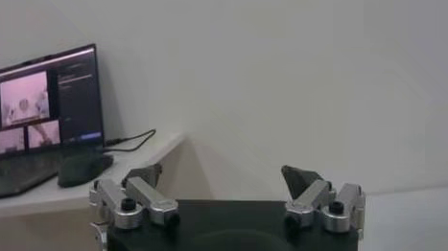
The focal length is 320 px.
Q: which one closer to camera, the laptop at pixel [44, 122] or the mouse at pixel [82, 167]?
A: mouse
Q: How much is the distance from the laptop at pixel [44, 122] to the mouse at pixel [82, 167] in inches? Number only.
A: 13.9
Q: Measure longest side of the mouse at pixel [82, 167]. [inches] Number only.
A: 3.4
